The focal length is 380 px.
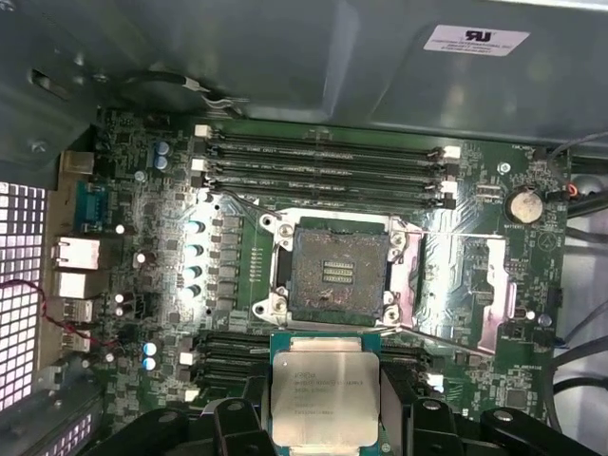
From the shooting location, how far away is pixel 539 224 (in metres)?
0.24

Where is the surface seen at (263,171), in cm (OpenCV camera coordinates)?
(-2.4, -3.9, 23.7)

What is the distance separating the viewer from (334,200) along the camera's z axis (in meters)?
0.24

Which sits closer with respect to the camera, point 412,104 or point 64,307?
point 412,104

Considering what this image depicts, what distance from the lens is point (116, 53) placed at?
16.4cm

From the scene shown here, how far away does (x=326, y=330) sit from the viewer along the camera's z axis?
23.7cm

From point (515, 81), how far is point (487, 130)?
2.86 inches

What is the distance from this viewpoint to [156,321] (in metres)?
0.24

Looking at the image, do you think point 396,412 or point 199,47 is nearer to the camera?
point 396,412

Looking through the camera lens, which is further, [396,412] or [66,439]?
[66,439]

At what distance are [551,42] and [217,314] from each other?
0.21 m

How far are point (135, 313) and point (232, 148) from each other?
11.7 centimetres

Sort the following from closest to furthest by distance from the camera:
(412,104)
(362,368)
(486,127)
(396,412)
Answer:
(396,412) → (362,368) → (412,104) → (486,127)

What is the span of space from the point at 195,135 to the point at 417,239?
0.15 metres

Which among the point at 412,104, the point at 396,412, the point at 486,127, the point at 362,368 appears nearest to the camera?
the point at 396,412

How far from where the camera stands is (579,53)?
129 millimetres

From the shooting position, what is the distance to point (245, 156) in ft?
0.77

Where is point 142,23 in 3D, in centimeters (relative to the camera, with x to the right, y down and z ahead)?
(-5.9, -7.8, 13.7)

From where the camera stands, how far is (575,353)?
20.9 centimetres

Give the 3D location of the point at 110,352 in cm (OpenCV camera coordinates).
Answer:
(-11.8, 7.3, 22.9)

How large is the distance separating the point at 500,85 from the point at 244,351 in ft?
0.66

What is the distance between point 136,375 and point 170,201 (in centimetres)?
11.4

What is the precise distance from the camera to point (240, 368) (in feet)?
0.77
